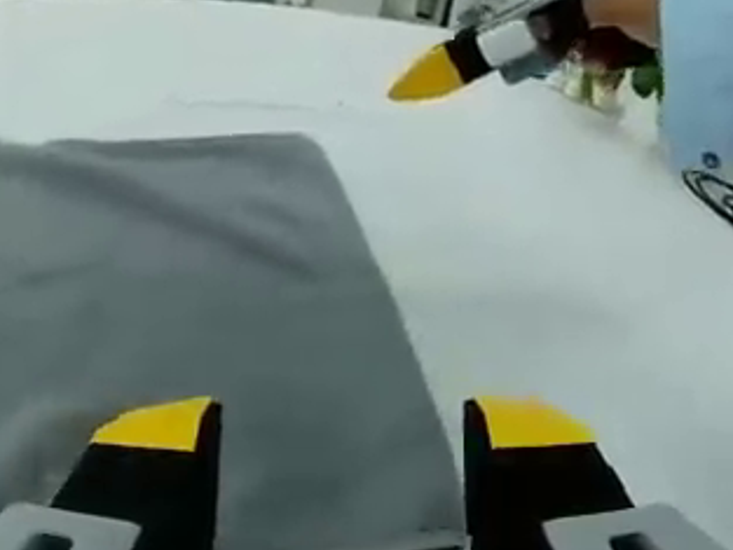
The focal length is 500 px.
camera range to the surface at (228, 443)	21.4 cm
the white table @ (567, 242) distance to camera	41.9 cm
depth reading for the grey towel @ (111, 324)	24.6 cm
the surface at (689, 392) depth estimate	29.1 cm
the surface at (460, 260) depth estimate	36.4 cm
